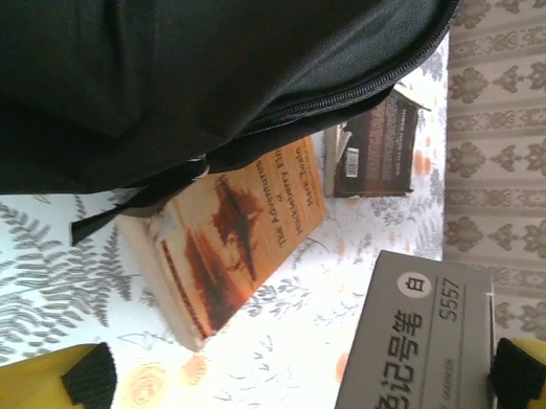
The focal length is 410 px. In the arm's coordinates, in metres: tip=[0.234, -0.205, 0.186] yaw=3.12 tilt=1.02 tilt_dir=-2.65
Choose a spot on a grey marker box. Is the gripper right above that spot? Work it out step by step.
Grey marker box: at (413, 403)
Going straight down, the gripper lands at: (11, 282)
Error right in the picture ≈ 0.012 m
Error up in the picture ≈ -0.010 m
Picture right, in the arm's axes = (cos(yaw), sin(yaw)) = (cos(3.12), sin(3.12)) = (-1.000, 0.022)
Picture up, in the arm's axes = (-sin(yaw), cos(yaw)) = (-0.022, -1.000)
Move = error right × picture right + error up × picture up = 0.012 × (-1.000, 0.022) + (-0.010) × (-0.022, -1.000) = (-0.012, 0.010) m
Goal = tip + move = (0.234, -0.205) + (-0.012, 0.010) = (0.222, -0.195) m
Distance to move = √((-0.012)² + 0.010²) = 0.016 m
Lined up (within 0.02 m)? 0.016 < 0.02, so yes
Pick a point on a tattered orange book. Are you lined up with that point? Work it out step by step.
Tattered orange book: at (225, 233)
Going straight down, the gripper lands at: (11, 282)
Error right in the picture ≈ 0.120 m
Error up in the picture ≈ 0.016 m
Picture right, in the arm's axes = (cos(yaw), sin(yaw)) = (cos(3.12), sin(3.12)) = (-1.000, 0.022)
Picture up, in the arm's axes = (-sin(yaw), cos(yaw)) = (-0.022, -1.000)
Move = error right × picture right + error up × picture up = 0.120 × (-1.000, 0.022) + 0.016 × (-0.022, -1.000) = (-0.120, -0.013) m
Goal = tip + move = (0.234, -0.205) + (-0.120, -0.013) = (0.114, -0.218) m
Distance to move = √((-0.120)² + (-0.013)²) = 0.121 m
Lined up (within 0.02 m)? 0.121 ≥ 0.02, so no
